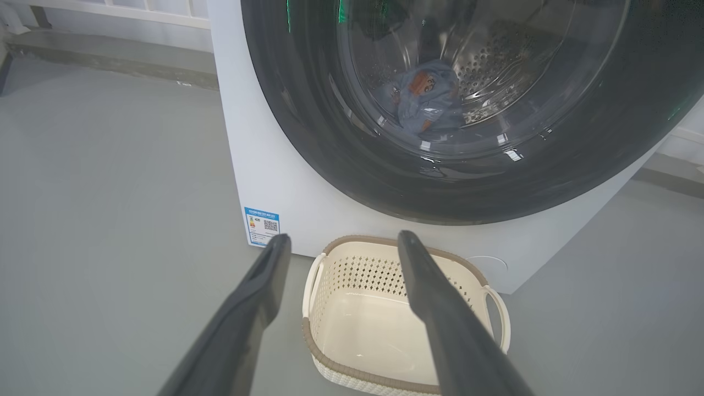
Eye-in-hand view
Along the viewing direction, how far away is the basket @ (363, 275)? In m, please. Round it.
roughly 0.50 metres
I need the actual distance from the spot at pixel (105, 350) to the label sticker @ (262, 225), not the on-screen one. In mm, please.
roughly 291 millimetres
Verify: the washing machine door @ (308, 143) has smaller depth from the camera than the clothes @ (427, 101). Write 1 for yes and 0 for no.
1
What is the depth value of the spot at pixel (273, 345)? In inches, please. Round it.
roughly 17 inches
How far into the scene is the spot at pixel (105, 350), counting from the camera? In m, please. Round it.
roughly 0.38 metres
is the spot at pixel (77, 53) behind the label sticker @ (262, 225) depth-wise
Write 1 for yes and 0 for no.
1
